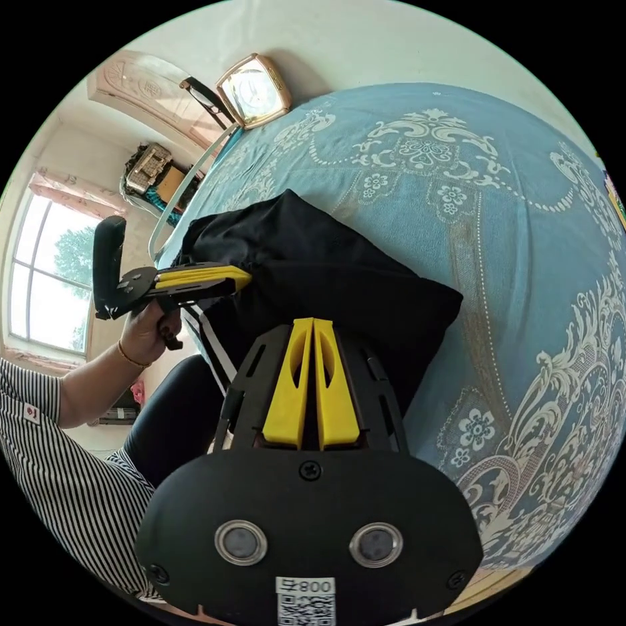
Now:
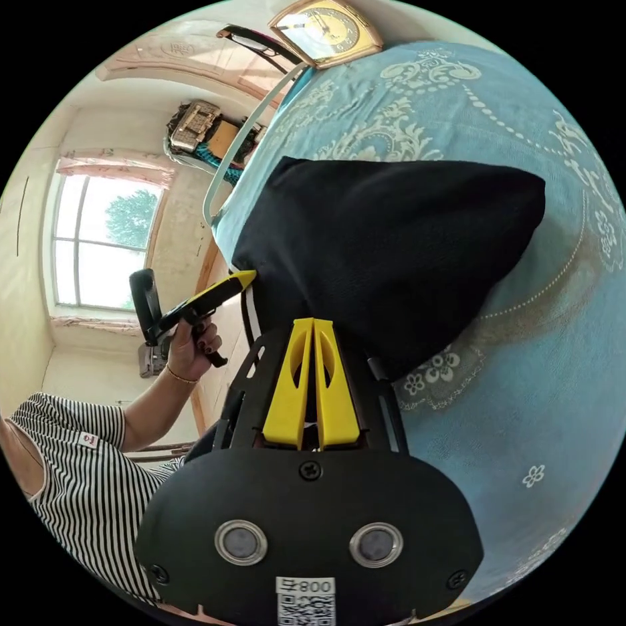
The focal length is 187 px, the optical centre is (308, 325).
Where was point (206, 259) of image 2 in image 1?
hidden
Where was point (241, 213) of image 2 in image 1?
[177, 248]
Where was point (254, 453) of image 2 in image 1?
on the gripper
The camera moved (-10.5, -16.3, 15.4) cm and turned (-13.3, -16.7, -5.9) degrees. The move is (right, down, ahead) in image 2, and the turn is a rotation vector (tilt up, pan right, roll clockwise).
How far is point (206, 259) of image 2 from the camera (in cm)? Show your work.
In image 1: hidden, so can't triangulate
Depth by eye ≈ 272.4 cm
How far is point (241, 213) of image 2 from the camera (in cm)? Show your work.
In image 1: (177, 248)
Lens distortion: too large to triangulate
Depth by eye ≈ 51.4 cm
